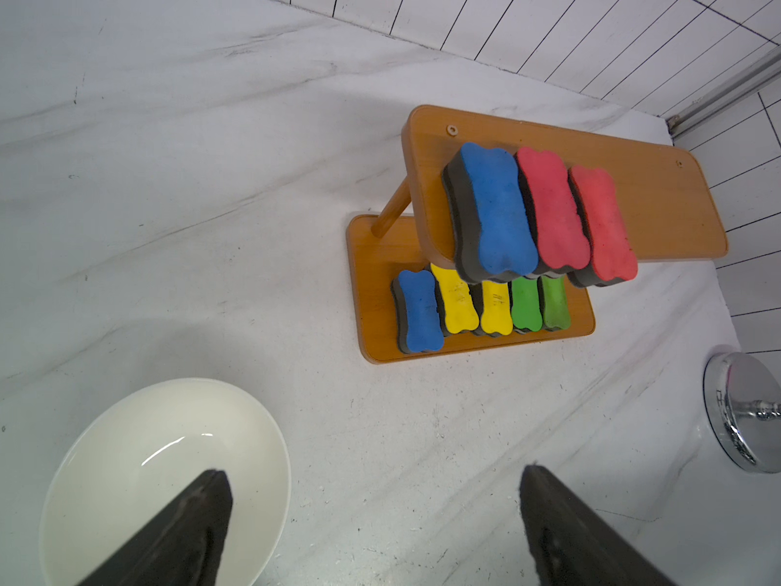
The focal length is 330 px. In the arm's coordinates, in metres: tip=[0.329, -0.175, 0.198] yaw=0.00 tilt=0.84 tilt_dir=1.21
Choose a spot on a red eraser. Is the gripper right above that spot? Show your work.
Red eraser: at (562, 240)
Where the gripper would land: (282, 432)
Error right in the image ≈ 0.123 m
Error up in the image ≈ 0.099 m
Image right, in the arm's axes = (cos(yaw), sin(yaw)) = (cos(0.00), sin(0.00)) = (1.000, 0.000)
Image up, in the arm's axes = (-sin(yaw), cos(yaw)) = (0.000, 1.000)
Move = error right * image right + error up * image up = 0.123 * (1.000, 0.000) + 0.099 * (0.000, 1.000) = (0.123, 0.099) m
Target = tip + move = (0.329, -0.175) + (0.123, 0.099) = (0.452, -0.076) m
Distance to move = sqrt(0.123^2 + 0.099^2) = 0.158 m
Lined up (within 0.02 m)? 0.158 >= 0.02, so no
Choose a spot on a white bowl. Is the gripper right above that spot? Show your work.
White bowl: at (188, 426)
Where the gripper would land: (282, 432)
Error right in the image ≈ -0.067 m
Error up in the image ≈ 0.006 m
Image right, in the arm's axes = (cos(yaw), sin(yaw)) = (cos(0.00), sin(0.00)) = (1.000, 0.000)
Image up, in the arm's axes = (-sin(yaw), cos(yaw)) = (0.000, 1.000)
Move = error right * image right + error up * image up = -0.067 * (1.000, 0.000) + 0.006 * (0.000, 1.000) = (-0.067, 0.006) m
Target = tip + move = (0.329, -0.175) + (-0.067, 0.006) = (0.262, -0.169) m
Distance to move = sqrt((-0.067)^2 + 0.006^2) = 0.067 m
Lined up (within 0.02 m)? 0.067 >= 0.02, so no
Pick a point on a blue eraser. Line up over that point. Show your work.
Blue eraser: at (412, 285)
Where the gripper would land: (282, 432)
Error right in the image ≈ 0.104 m
Error up in the image ≈ 0.115 m
Image right, in the arm's axes = (cos(yaw), sin(yaw)) = (cos(0.00), sin(0.00)) = (1.000, 0.000)
Image up, in the arm's axes = (-sin(yaw), cos(yaw)) = (0.000, 1.000)
Move = error right * image right + error up * image up = 0.104 * (1.000, 0.000) + 0.115 * (0.000, 1.000) = (0.104, 0.115) m
Target = tip + move = (0.329, -0.175) + (0.104, 0.115) = (0.433, -0.060) m
Distance to move = sqrt(0.104^2 + 0.115^2) = 0.155 m
Already lined up (within 0.02 m)? 0.155 >= 0.02, so no
